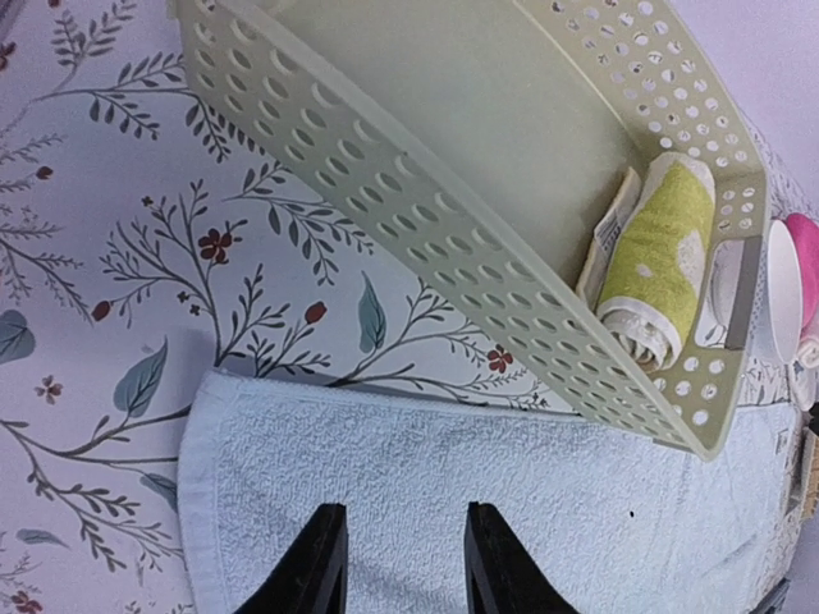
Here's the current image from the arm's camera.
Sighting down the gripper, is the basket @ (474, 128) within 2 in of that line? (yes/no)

No

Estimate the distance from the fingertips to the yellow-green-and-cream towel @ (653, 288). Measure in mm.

Measured at the fingertips, my distance to the yellow-green-and-cream towel @ (653, 288) is 164 mm.

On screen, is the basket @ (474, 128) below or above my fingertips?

The basket @ (474, 128) appears above the fingertips in the image.

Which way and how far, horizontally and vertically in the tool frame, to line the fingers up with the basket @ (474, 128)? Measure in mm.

The in-plane displacement from the gripper axis to the basket @ (474, 128) amounts to 33 mm right and 77 mm up.

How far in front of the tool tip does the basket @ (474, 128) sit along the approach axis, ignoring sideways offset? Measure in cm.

The axial distance from the jaws to the basket @ (474, 128) is 16.0 cm.

